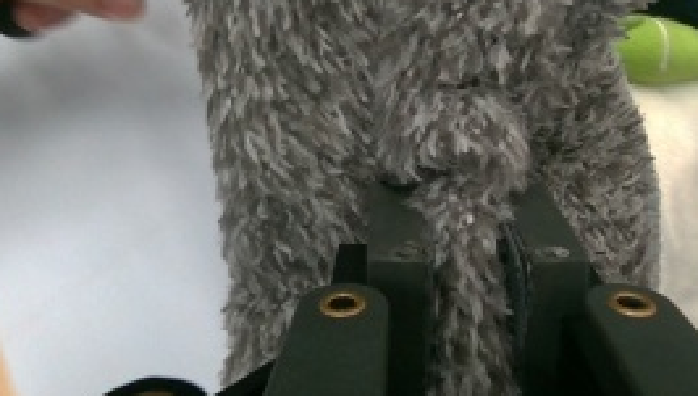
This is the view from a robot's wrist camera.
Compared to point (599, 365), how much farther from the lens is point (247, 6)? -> I'd say 3.4 centimeters.
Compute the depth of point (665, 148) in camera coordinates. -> 14.7 centimeters, roughly.
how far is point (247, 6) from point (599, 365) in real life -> I get 7.7 centimeters.
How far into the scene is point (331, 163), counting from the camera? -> Its depth is about 10.2 centimeters.
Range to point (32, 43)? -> Estimated at 35.0 centimeters.
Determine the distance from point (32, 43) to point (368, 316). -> Approximately 35.3 centimeters.
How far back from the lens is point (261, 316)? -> Depth: 10.4 centimeters.
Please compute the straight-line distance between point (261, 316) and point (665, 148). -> It comes to 11.5 centimeters.
